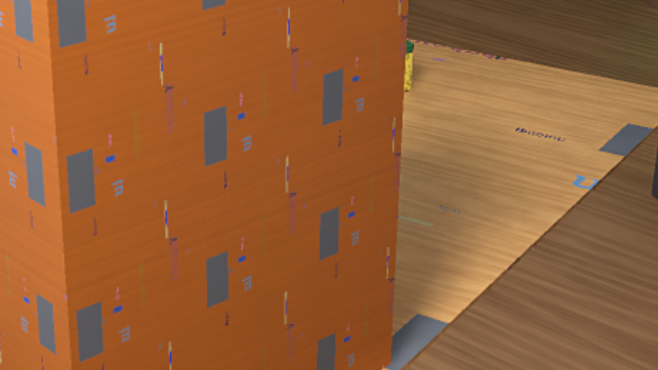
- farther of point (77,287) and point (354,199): point (354,199)
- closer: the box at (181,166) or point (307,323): box at (181,166)
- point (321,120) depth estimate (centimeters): 54.5
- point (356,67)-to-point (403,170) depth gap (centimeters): 27.7
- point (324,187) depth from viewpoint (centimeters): 55.9
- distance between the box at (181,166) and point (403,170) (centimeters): 34.0
